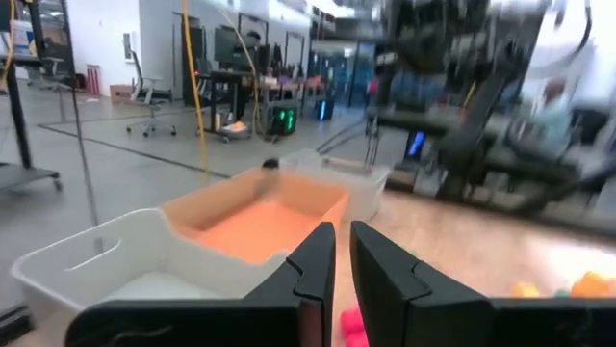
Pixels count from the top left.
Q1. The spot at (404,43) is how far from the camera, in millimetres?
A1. Approximately 414 mm.

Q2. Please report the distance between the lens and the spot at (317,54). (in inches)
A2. I'd estimate 200.7 in.

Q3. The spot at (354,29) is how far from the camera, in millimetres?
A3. Roughly 5042 mm.

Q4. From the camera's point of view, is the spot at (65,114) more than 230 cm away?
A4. Yes.

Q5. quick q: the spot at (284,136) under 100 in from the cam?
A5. No.

